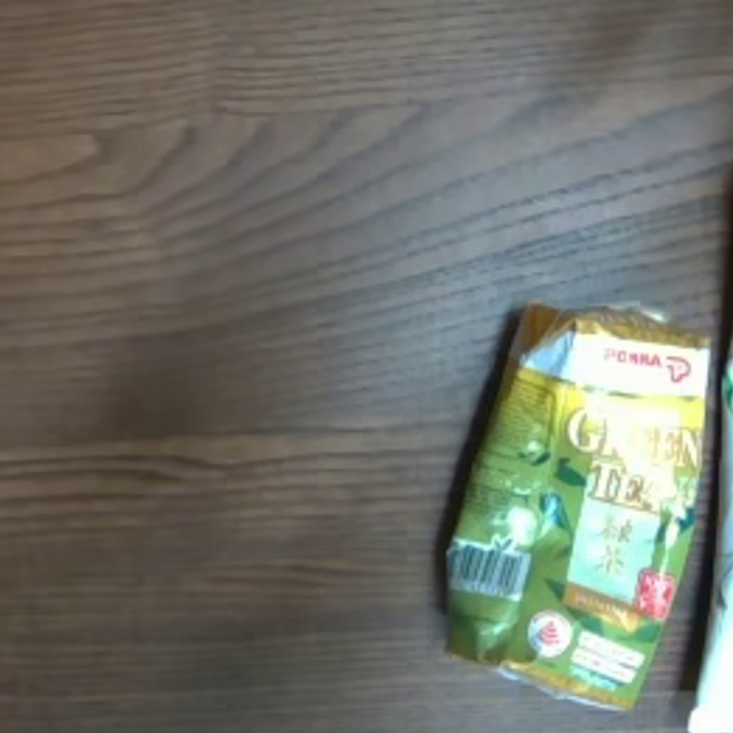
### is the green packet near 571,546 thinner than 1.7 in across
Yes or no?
No.

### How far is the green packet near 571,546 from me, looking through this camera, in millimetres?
310 mm.

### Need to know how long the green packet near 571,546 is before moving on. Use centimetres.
12.8 cm.

